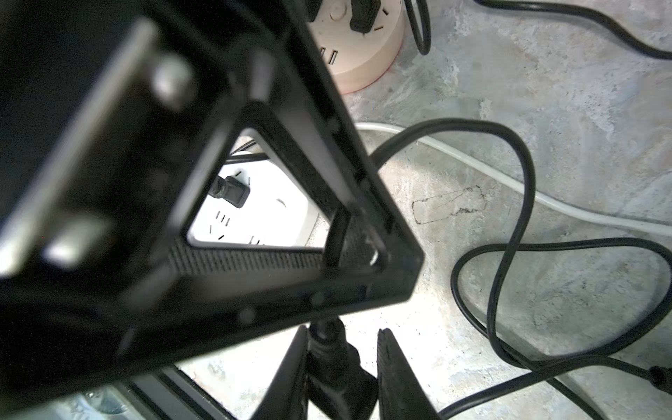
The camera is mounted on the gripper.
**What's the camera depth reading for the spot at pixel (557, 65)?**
The camera is 18.1 centimeters from the spot at pixel (557, 65).

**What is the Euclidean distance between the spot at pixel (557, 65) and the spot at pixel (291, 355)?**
Roughly 25.6 centimeters in a straight line.

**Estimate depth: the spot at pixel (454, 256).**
18.6 centimeters or so.

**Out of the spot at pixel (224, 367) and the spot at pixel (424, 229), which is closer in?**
The spot at pixel (424, 229) is in front.

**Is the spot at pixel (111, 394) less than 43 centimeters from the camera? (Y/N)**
Y.

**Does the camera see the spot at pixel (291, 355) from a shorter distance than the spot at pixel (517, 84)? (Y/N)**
Y.

